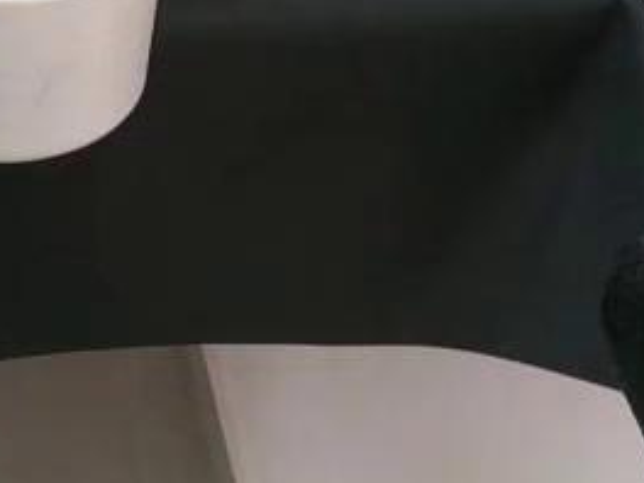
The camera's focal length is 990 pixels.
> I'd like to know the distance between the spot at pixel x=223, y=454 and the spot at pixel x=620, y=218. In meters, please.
About 0.697 m.
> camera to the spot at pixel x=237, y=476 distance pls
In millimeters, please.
About 908 mm.
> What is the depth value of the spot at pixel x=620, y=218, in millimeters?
About 287 mm.
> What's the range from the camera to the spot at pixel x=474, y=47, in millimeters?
About 278 mm.
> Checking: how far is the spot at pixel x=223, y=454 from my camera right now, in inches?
About 36.6 in.
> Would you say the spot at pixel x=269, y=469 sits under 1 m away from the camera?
Yes.
